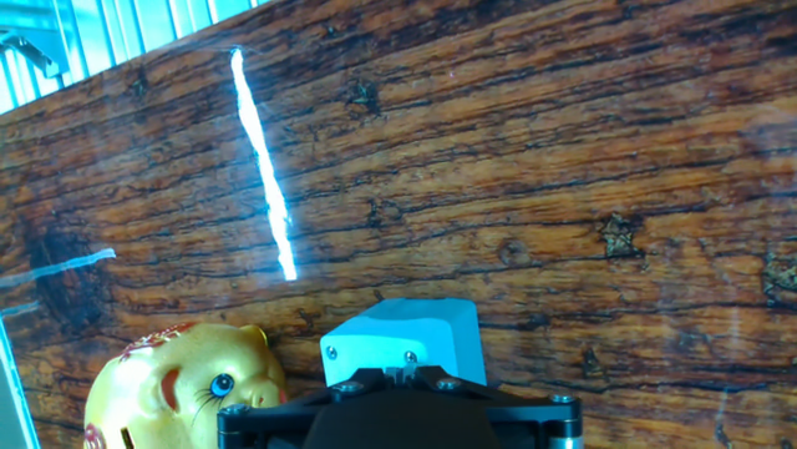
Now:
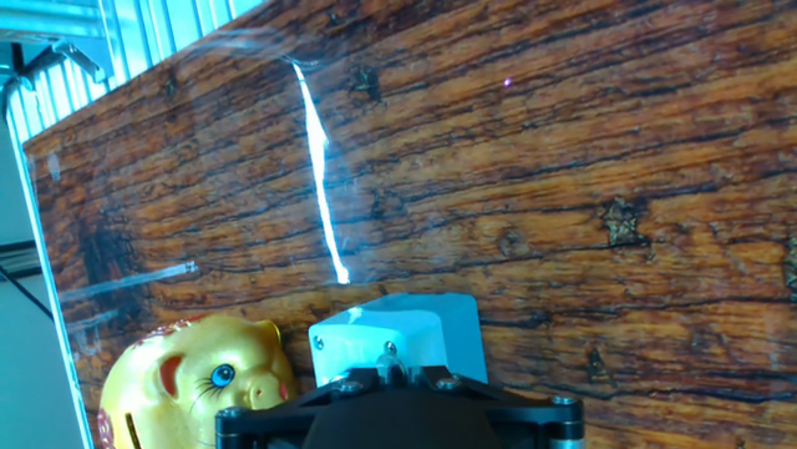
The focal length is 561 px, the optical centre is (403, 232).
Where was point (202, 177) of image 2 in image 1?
[176, 181]
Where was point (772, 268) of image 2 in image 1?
[752, 278]
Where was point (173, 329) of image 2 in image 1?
[162, 340]
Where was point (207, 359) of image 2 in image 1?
[204, 370]
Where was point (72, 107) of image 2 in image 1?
[16, 102]
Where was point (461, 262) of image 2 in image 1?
[461, 270]
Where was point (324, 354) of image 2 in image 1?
[337, 363]
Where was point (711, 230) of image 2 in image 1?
[700, 244]
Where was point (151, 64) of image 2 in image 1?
[115, 62]
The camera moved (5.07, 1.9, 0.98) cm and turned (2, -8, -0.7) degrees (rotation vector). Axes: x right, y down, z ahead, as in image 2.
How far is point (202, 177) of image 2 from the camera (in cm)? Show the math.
Same point in image 1: (176, 181)
Lens distortion: small
Corrected for the turn = (176, 181) rotated by (-2, 8, 0.7) degrees = (264, 200)
Parallax in x = 264 - 202 = 62 px
Pixels from centre = 264 - 403 = -139 px
Depth = (focal length * move right - pixels from centre * move ahead) / parallax = (561 * 5.07 - (-139) * 0.98) / 62 = (2844.27 - (-136.22)) / 62 = 2980.49 / 62 = 48.1 cm
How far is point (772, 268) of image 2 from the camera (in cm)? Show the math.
Same point in image 1: (752, 278)
Lens distortion: small
Corrected for the turn = (752, 278) rotated by (-2, 8, 0.7) degrees = (873, 309)
Parallax in x = 873 - 772 = 101 px
Pixels from centre = 873 - 403 = 470 px
Depth = (focal length * move right - pixels from centre * move ahead) / parallax = (561 * 5.07 - 470 * 0.98) / 101 = (2844.27 - 460.6) / 101 = 2383.67 / 101 = 23.6 cm
